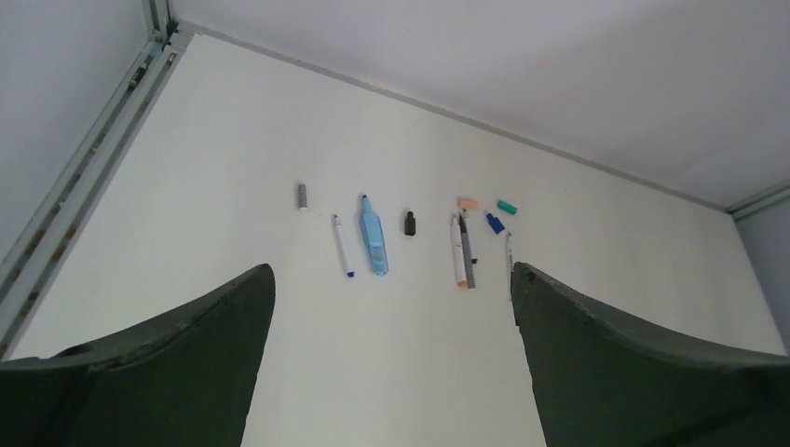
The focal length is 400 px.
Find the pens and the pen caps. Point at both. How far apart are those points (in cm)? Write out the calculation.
Pens: at (374, 247), depth ≈ 51.7 cm
Pen caps: at (506, 207), depth ≈ 63.8 cm
Difference in the image plane ≈ 21.1 cm
Depth difference = 63.8 − 51.7 = 12.1 cm
Total distance = √(difference in the image plane² + depth difference²) = √(21.1² + 12.1²) = 24.3 cm
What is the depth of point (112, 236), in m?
0.430
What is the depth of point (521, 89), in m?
0.660
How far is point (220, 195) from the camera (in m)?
0.491
